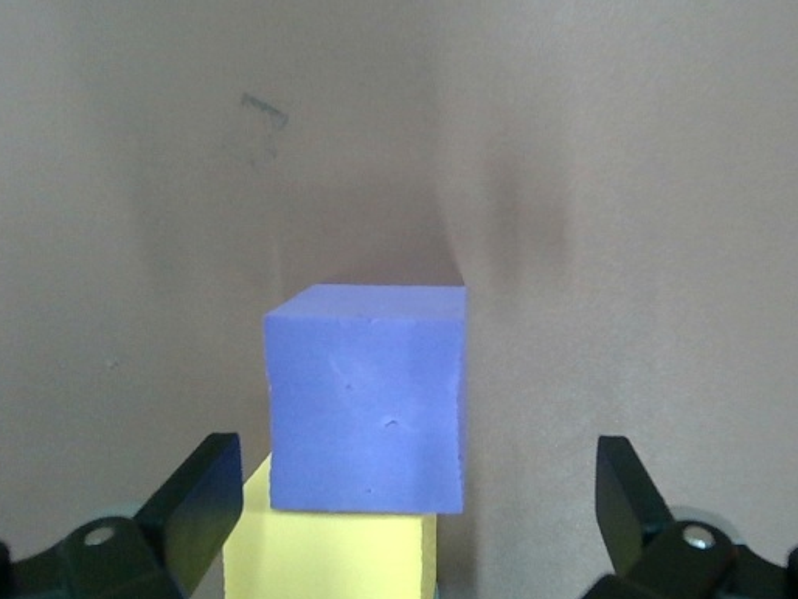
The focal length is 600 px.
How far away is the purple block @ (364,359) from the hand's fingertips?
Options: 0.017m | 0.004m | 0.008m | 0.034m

0.034m

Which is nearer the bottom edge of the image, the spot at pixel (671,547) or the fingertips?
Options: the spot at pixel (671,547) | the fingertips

the spot at pixel (671,547)

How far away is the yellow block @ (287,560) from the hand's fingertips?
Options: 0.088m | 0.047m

0.047m

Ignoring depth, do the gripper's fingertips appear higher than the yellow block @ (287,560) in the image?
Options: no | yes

yes

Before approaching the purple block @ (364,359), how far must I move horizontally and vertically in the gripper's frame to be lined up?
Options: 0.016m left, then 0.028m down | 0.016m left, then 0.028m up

0.016m left, then 0.028m up

